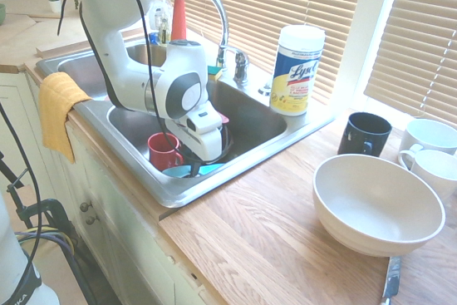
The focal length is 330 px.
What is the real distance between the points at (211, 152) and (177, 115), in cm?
13.6
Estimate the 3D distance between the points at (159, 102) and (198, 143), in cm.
17.0
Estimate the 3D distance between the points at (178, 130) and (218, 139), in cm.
13.2
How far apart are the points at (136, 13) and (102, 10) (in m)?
0.046
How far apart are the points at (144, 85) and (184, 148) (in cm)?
26.0
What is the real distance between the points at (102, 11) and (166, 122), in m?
0.426
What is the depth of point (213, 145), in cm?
70.6
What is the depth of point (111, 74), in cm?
61.5
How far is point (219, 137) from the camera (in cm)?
70.9
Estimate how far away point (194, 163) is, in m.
0.808
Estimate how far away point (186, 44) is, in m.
0.635
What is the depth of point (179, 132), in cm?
79.6
